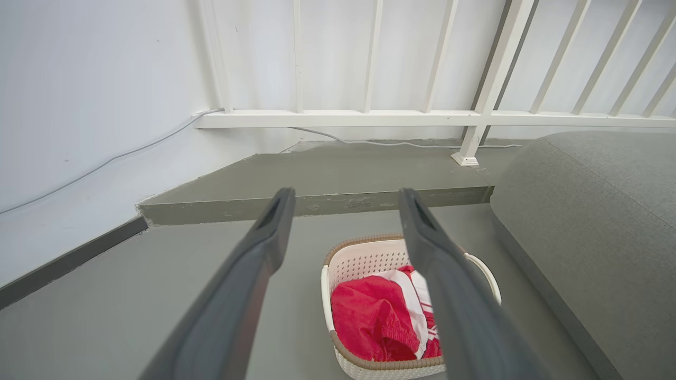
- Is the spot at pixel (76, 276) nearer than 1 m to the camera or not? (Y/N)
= Y
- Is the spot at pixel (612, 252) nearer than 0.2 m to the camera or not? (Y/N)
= N
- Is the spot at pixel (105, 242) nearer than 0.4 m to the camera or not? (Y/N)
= N
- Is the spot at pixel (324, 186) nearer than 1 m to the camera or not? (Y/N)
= Y
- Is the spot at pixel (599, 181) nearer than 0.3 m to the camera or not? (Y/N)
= N
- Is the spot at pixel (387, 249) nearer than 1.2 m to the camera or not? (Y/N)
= Y
